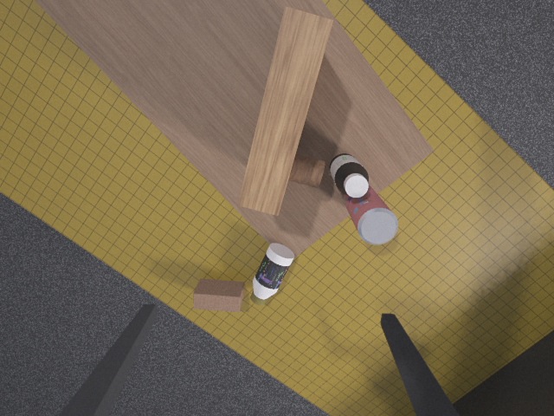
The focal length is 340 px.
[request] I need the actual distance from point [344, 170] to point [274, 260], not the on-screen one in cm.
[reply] About 19.6 centimetres.
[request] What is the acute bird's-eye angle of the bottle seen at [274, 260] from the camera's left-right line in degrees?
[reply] About 66 degrees.
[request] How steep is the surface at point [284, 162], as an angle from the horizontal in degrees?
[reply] About 0 degrees.
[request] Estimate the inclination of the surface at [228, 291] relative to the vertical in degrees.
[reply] About 1 degree.
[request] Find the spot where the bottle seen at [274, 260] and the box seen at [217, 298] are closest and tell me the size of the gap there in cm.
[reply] About 1.5 centimetres.
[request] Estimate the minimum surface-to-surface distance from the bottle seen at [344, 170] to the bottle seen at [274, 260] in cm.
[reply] About 14.6 centimetres.
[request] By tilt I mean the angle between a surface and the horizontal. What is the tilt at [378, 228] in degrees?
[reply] About 0 degrees.
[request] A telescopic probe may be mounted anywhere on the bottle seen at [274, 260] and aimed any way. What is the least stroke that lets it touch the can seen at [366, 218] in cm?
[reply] About 11.9 centimetres.
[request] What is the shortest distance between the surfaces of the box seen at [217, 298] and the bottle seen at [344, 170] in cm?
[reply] About 25.4 centimetres.
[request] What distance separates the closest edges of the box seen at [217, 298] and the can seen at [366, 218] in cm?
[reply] About 23.4 centimetres.
